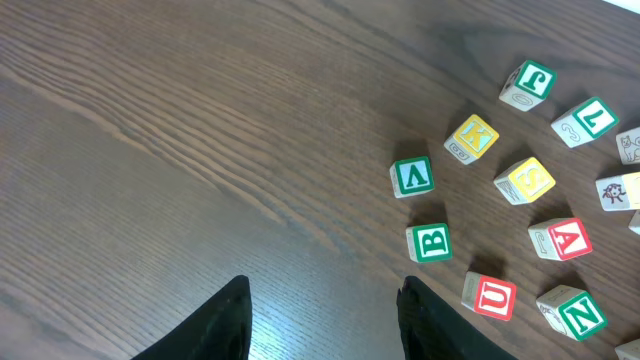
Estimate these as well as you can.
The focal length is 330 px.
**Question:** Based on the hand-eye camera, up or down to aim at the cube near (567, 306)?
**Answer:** down

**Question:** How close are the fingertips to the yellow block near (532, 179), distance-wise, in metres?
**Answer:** 0.260 metres

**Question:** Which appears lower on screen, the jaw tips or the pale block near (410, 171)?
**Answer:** the jaw tips

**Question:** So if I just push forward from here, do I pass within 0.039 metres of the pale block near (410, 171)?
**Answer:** no

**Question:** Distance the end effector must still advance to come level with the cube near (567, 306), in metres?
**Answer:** 0.119 metres

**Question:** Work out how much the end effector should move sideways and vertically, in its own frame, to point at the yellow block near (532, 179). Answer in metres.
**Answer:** right: 0.181 metres; down: 0.049 metres

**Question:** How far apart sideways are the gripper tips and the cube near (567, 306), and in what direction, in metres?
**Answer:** right: 0.199 metres

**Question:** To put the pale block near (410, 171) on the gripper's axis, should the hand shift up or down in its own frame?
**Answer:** down

